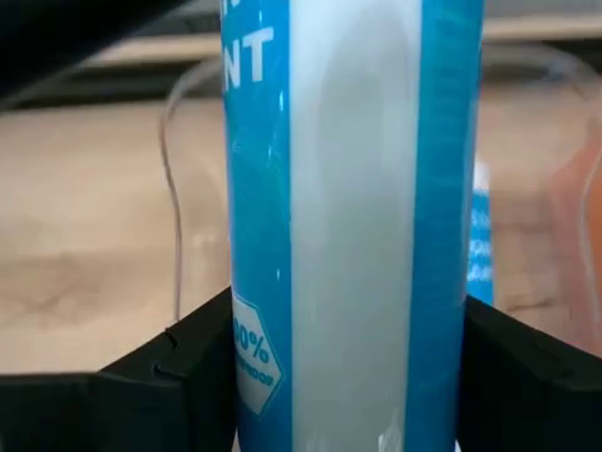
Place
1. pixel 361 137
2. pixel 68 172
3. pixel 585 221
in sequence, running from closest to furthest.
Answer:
pixel 361 137, pixel 585 221, pixel 68 172

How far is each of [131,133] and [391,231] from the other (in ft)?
0.772

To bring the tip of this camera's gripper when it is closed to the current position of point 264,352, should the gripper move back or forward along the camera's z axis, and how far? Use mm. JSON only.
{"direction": "back", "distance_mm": 33}

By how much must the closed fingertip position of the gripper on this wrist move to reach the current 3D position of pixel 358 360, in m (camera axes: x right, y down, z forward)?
(-0.001, 0.004, -0.037)

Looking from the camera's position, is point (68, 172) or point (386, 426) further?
point (68, 172)

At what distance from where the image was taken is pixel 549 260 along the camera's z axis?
24.6 cm

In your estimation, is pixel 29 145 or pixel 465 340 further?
pixel 29 145

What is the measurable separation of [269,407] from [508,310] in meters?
0.210

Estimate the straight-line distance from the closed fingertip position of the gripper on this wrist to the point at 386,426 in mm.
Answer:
39

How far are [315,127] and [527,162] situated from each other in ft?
0.778

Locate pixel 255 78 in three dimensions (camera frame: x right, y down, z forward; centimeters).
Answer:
(-0.8, -2.6, 7.1)

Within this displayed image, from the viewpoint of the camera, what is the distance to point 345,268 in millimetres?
70

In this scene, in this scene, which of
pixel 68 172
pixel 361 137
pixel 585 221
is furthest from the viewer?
pixel 68 172

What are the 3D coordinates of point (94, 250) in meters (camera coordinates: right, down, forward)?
(-0.126, 0.015, 0.247)

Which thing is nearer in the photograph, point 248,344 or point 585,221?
point 248,344

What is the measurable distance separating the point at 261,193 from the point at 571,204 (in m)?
0.236

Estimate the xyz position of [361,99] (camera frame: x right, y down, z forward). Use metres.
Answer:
(0.010, -0.020, 0.066)

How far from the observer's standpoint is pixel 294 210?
70 mm

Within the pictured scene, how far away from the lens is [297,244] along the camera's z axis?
7.1 centimetres

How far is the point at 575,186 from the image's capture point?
0.231 metres

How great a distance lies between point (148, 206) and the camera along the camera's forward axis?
0.252 meters

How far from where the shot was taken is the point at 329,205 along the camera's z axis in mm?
69

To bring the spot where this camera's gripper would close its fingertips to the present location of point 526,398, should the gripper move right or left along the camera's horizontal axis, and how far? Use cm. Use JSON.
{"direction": "right", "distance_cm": 2.4}

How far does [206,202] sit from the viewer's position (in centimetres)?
25.2

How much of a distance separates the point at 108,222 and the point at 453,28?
23.6cm

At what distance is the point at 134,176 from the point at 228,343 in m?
0.205

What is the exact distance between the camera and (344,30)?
65 mm
